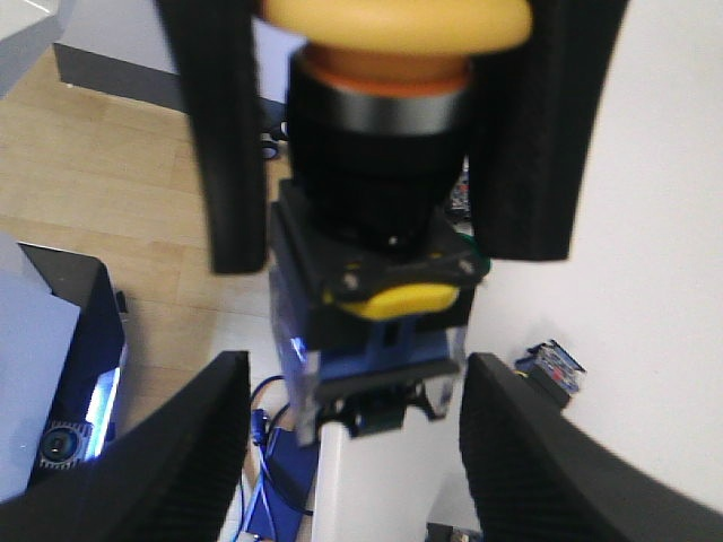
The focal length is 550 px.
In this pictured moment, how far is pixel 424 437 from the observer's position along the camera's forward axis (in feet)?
1.185

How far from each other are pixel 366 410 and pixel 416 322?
0.069 ft

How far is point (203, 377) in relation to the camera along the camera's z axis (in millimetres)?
98

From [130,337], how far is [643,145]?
2.927ft

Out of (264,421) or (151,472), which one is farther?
(264,421)

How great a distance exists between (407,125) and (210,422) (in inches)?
2.10

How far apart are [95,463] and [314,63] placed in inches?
2.29

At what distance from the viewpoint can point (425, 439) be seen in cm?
36.1

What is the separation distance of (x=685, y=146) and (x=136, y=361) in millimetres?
918

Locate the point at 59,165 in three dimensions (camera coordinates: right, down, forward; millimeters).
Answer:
(-585, -181, 1100)

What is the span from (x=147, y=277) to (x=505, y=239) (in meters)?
1.091

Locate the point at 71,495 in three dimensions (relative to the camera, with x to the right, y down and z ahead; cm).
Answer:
(-3.3, 2.7, 6.4)

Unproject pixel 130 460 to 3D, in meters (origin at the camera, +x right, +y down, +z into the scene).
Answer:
(-0.030, 0.026, 0.073)

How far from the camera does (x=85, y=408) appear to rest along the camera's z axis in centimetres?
82.8

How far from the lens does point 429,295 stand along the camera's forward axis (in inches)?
3.10

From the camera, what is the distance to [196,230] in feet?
3.758

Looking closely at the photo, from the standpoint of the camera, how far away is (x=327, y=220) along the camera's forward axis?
8.4 centimetres

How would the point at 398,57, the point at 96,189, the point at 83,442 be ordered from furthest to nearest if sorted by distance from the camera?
the point at 96,189
the point at 83,442
the point at 398,57

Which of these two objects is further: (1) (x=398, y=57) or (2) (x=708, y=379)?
(2) (x=708, y=379)

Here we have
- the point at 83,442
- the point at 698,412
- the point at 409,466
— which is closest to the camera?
the point at 409,466

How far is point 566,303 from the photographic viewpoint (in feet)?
1.445

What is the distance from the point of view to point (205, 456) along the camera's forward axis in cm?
8.4

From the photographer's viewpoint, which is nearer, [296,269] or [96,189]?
[296,269]
